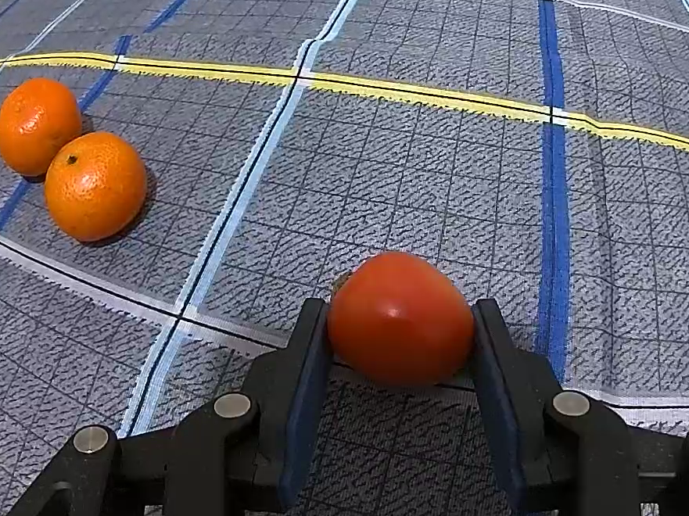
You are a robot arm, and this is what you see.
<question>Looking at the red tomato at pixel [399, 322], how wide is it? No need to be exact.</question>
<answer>0.03 meters</answer>
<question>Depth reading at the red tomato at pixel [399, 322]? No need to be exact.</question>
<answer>0.10 meters</answer>
